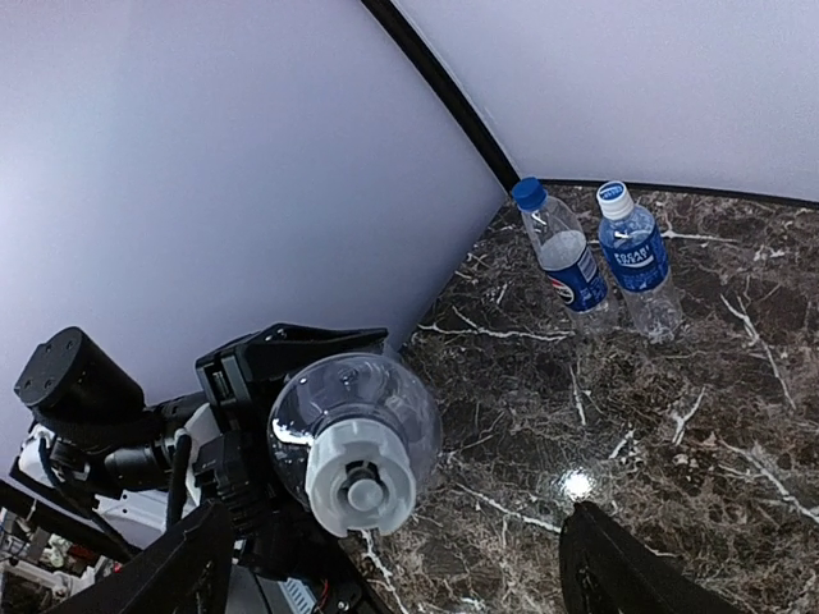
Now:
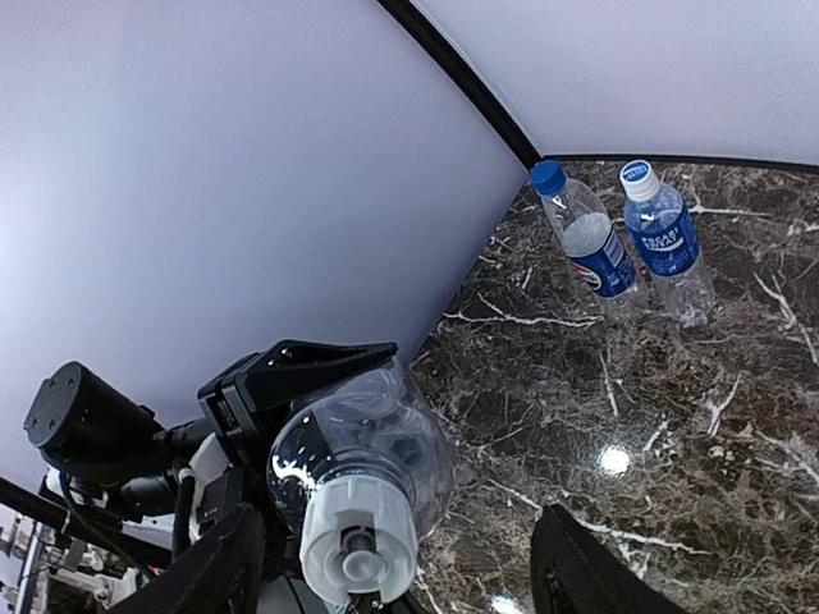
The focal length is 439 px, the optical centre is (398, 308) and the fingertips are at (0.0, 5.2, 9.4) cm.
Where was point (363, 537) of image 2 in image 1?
[365, 474]
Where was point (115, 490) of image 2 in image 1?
[100, 460]
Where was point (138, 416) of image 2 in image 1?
[131, 386]
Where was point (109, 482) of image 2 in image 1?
[96, 449]
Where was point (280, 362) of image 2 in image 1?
[277, 339]
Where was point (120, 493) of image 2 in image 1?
[104, 464]
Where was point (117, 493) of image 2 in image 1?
[100, 464]
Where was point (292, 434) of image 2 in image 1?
[291, 393]
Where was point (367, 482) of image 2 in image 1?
[371, 425]
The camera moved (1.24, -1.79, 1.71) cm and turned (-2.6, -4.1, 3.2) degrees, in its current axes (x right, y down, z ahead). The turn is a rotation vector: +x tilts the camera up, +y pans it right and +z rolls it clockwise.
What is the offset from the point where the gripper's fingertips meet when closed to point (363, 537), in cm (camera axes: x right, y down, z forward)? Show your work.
Same point in image 1: (365, 474)
Lens distortion: too large to triangulate
Depth ≈ 10.2 cm
Right of the camera ≈ -0.9 cm
Down from the camera ≈ 5.9 cm
Offset = (right, down, depth) - fingertips = (-0.9, 5.9, 10.2) - (0.0, 5.2, 9.4) = (-0.9, 0.7, 0.8) cm
Would the fingertips close on that exact spot? yes
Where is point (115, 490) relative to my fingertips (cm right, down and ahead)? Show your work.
Same point in image 1: (100, 460)
Lens distortion: large, but it has little effect on this depth
Without the rotation = (100, 460) rotated by (2.6, 4.1, -3.2) degrees = (155, 447)
Parallax in y = 447 - 490 = -43 px
Pixels from centre = 447 - 308 = 139 px
Depth = (focal length · move down - pixels from centre · move ahead) / parallax = (439 · (-1.79) - 139 · 1.71) / (-43) = (-785.81 - 237.69) / (-43) = -1023.5 / (-43) = 23.8 cm
Right of the camera ≈ -19.2 cm
Down from the camera ≈ 12.4 cm
Offset = (right, down, depth) - fingertips = (-19.2, 12.4, 23.8) - (0.0, 5.2, 9.4) = (-19.2, 7.2, 14.4) cm
Would the fingertips close on that exact spot? no
